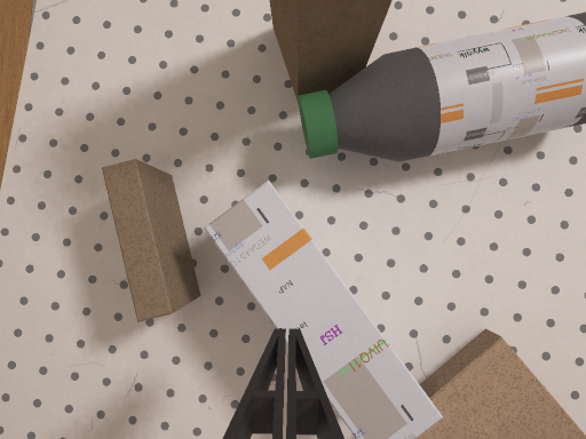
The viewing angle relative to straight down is 2°.
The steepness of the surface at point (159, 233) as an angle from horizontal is 90°.
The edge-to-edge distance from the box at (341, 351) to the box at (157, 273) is 2 cm.
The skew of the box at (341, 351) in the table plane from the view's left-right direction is 54°.
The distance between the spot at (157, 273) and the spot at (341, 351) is 8 cm.
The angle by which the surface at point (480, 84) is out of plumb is 81°.
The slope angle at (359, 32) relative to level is 90°.
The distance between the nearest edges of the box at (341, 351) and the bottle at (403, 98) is 2 cm.
